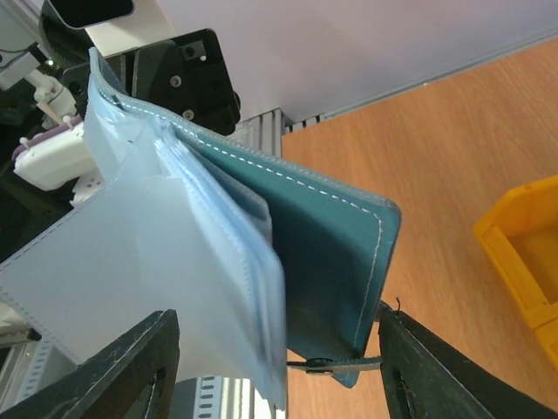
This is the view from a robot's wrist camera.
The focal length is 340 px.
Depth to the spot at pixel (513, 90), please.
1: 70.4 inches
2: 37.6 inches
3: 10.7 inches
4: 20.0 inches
4: 20.0 inches
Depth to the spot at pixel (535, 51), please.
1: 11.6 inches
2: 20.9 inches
2: 20.9 inches
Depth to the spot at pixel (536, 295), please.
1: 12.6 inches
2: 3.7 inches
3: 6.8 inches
1: 12.6 inches
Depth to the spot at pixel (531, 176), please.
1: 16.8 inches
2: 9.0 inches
1: 16.8 inches
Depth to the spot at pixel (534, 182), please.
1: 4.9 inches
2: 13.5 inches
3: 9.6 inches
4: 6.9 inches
2: 13.5 inches
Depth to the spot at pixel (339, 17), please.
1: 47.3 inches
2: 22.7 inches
2: 22.7 inches
